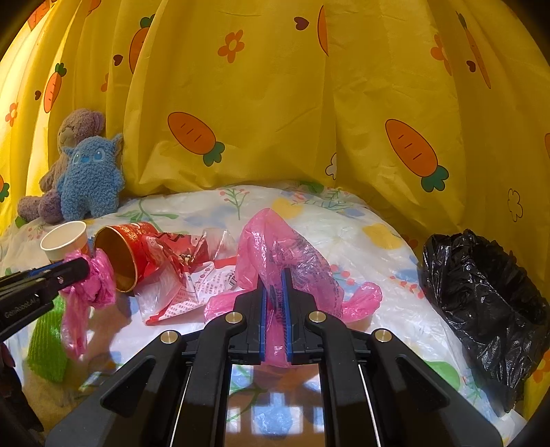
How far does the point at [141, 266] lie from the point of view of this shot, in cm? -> about 19.6 cm
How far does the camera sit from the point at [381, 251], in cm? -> about 30.3 cm
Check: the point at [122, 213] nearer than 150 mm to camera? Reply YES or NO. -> NO
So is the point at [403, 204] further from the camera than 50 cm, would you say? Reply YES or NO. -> NO
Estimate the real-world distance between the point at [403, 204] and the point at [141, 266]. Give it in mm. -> about 483 mm
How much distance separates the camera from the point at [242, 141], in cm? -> about 42.4 cm
